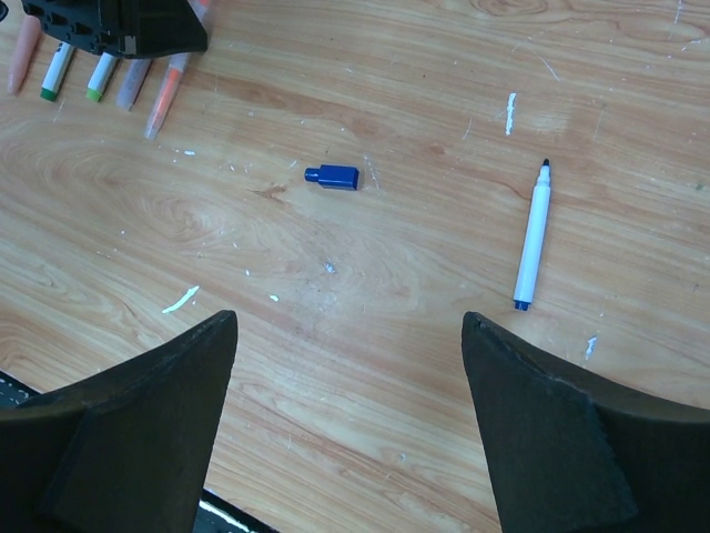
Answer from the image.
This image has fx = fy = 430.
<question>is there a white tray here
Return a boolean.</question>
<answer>False</answer>
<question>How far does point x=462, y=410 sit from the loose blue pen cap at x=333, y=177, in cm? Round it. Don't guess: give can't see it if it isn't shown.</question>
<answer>Approximately 16 cm.</answer>
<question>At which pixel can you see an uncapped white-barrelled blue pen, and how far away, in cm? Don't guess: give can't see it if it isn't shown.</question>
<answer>x=531, y=235, 24 cm</answer>
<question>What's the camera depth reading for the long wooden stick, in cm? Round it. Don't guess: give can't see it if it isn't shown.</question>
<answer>can't see it</answer>
